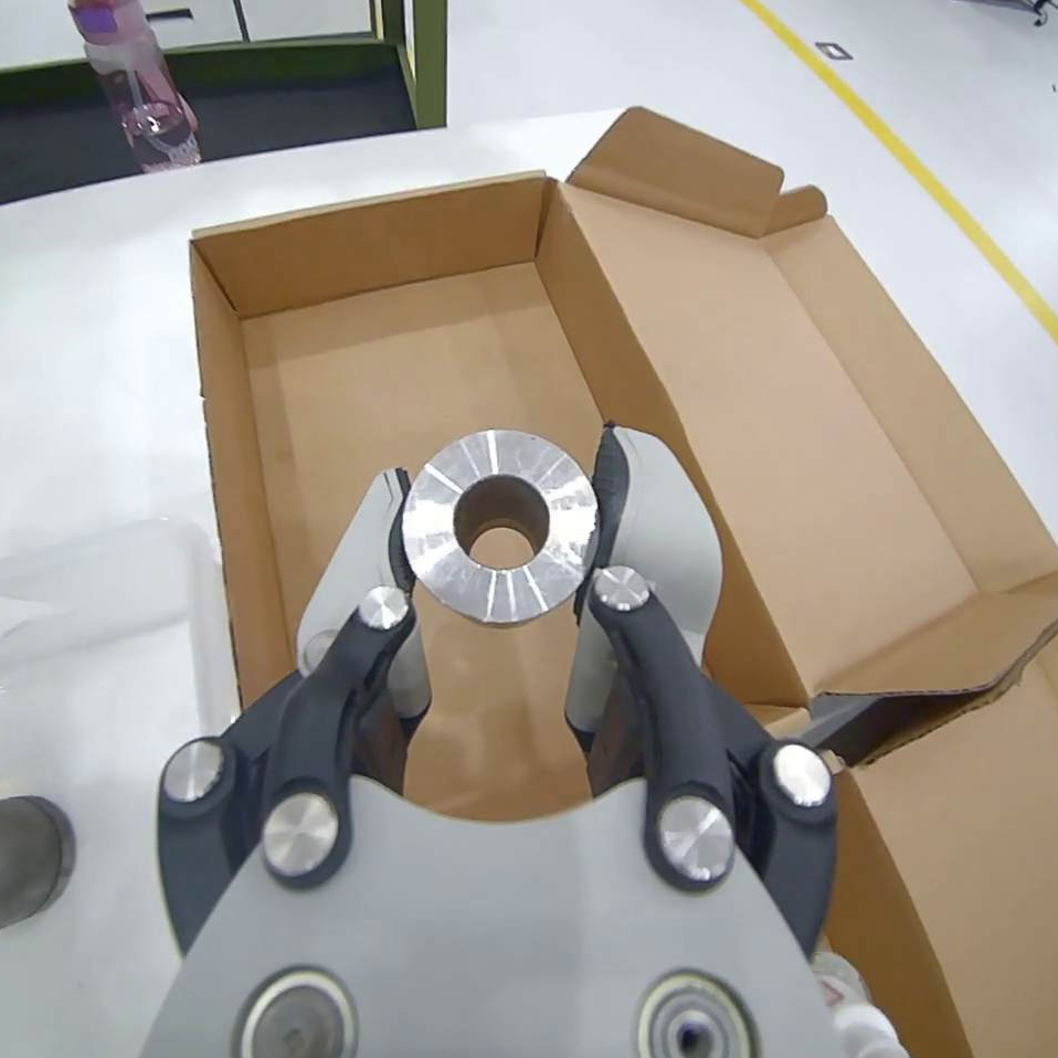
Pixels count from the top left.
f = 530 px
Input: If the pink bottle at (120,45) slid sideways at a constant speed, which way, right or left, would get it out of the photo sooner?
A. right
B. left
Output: B
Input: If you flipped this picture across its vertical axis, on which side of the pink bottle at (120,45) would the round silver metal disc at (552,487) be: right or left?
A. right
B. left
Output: B
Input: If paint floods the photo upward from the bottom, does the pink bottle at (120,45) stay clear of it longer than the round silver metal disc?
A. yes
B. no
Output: A
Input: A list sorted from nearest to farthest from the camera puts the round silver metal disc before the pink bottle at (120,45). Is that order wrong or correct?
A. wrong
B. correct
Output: B
